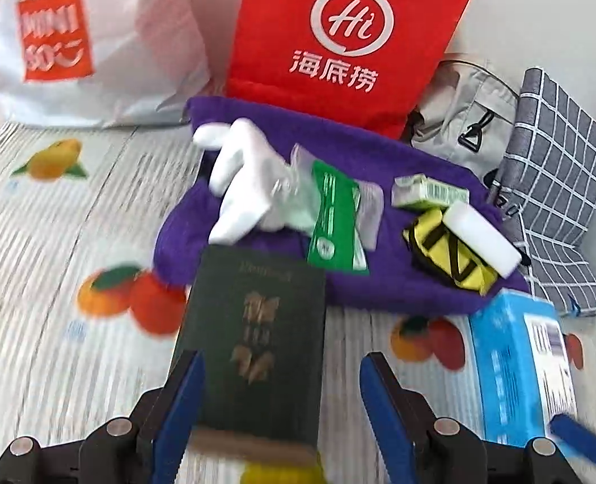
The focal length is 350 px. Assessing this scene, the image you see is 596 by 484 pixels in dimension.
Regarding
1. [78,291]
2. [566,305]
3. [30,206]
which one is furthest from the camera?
[566,305]

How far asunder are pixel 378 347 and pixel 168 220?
0.612 ft

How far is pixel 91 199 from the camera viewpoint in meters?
0.267

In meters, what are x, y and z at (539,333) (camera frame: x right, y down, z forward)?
(0.215, 0.075, 0.247)

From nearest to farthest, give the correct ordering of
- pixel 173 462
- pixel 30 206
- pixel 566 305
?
pixel 173 462
pixel 30 206
pixel 566 305

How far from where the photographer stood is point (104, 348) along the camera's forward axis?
0.656 feet

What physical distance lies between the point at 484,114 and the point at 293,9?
0.904 ft

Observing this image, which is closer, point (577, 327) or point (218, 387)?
point (218, 387)

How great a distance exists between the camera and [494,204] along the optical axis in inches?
15.54

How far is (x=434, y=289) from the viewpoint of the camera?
271mm

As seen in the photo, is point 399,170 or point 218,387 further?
point 399,170

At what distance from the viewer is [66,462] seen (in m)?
0.058

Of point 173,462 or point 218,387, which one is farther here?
point 218,387

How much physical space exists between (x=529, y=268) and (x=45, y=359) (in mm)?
470

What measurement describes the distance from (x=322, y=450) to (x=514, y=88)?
1.535 ft

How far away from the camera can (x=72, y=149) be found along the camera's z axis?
0.963 feet

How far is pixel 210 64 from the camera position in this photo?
1.222ft

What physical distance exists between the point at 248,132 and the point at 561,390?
1.120ft

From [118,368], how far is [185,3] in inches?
12.91

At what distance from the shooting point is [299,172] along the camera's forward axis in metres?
0.310

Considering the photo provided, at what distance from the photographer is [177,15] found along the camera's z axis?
267 mm

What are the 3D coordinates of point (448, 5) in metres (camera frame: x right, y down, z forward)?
(0.162, -0.256, 0.284)

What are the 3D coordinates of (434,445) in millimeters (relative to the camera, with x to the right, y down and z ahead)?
(33, 47, 68)
